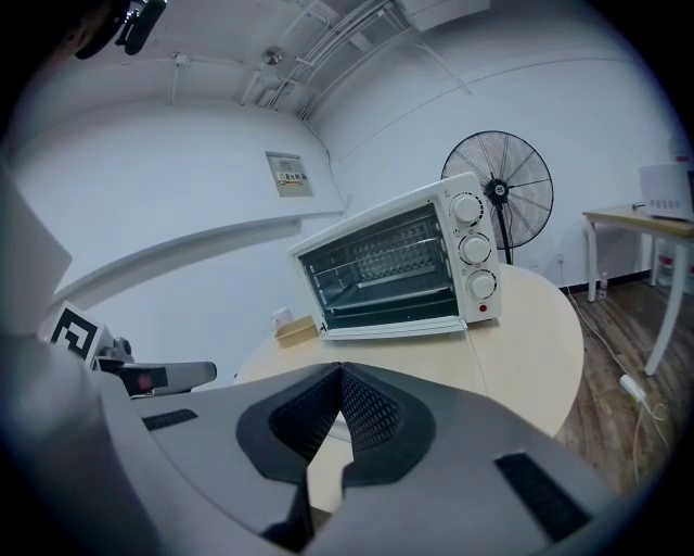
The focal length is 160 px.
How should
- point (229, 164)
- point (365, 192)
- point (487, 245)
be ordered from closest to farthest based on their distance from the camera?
point (487, 245) < point (229, 164) < point (365, 192)

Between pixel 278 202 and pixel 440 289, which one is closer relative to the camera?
pixel 440 289

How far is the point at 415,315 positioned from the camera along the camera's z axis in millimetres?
336

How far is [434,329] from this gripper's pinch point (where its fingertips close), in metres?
0.246

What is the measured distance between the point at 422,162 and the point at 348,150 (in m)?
0.906

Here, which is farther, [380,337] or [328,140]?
[328,140]

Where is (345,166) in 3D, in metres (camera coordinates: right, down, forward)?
(0.001, -1.385, 1.749)

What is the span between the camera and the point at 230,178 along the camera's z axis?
1.016m

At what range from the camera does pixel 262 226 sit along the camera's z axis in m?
1.296

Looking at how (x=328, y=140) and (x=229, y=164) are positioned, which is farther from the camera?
(x=328, y=140)

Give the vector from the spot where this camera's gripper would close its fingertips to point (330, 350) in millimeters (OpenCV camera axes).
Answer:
(-30, 119, 278)

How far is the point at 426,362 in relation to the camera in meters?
0.237

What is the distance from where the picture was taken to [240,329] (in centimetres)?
105.3

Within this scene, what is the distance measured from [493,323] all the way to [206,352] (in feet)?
4.680

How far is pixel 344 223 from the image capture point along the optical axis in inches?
12.11

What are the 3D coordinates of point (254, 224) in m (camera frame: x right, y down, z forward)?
(-0.742, -0.460, 1.193)

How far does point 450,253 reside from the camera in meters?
0.245

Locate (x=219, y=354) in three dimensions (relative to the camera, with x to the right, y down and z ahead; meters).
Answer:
(-0.877, 0.516, 0.917)

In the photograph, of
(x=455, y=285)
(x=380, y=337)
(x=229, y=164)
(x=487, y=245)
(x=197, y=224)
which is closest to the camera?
(x=487, y=245)

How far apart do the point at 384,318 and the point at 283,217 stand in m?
1.349

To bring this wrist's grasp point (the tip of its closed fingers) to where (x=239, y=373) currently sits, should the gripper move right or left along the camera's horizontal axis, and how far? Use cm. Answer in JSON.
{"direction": "left", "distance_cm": 31.0}

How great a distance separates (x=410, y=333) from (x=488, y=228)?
23.1 centimetres

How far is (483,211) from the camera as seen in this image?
19.6 centimetres

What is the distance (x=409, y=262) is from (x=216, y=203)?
1316 mm

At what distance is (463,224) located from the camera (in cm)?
21.6

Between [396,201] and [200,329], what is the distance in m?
1.302

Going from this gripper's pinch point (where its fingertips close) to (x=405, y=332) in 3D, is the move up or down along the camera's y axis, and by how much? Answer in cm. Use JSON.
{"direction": "down", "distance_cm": 5.0}
